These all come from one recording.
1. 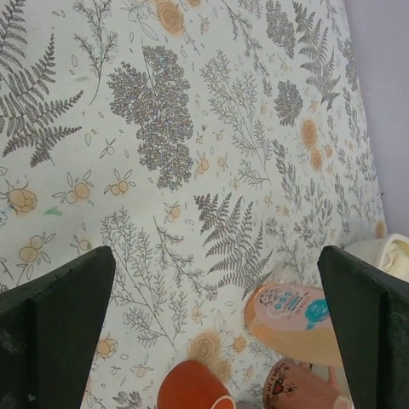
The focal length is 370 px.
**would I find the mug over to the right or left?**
right

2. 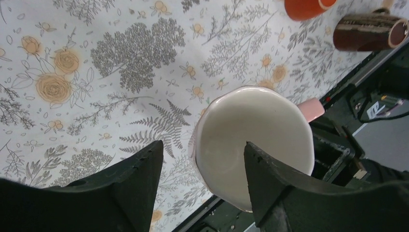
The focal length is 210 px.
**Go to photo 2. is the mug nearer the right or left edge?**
right

